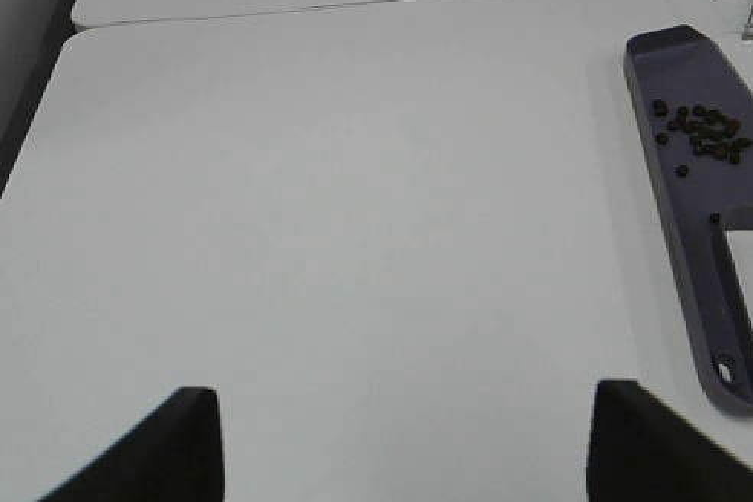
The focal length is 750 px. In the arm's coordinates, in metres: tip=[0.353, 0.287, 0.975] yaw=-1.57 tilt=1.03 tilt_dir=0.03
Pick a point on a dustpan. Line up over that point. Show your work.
Dustpan: at (710, 213)
Spot straight below the gripper: below the picture
Offset right in the picture ≈ 0.190 m
Offset up in the picture ≈ 0.258 m
Picture right, in the arm's axes = (cos(yaw), sin(yaw)) = (cos(-1.57), sin(-1.57)) = (0.001, -1.000)
Picture up, in the arm's axes = (-sin(yaw), cos(yaw)) = (1.000, 0.001)
Move = offset right × picture right + offset up × picture up = 0.190 × (0.001, -1.000) + 0.258 × (1.000, 0.001) = (0.258, -0.190) m
Target = tip + move = (0.353, 0.287) + (0.258, -0.190) = (0.611, 0.097) m
Distance to move = √(0.258² + (-0.190)²) = 0.320 m
Lined up before moving (within 0.02 m)? 0.320 ≥ 0.02, so no
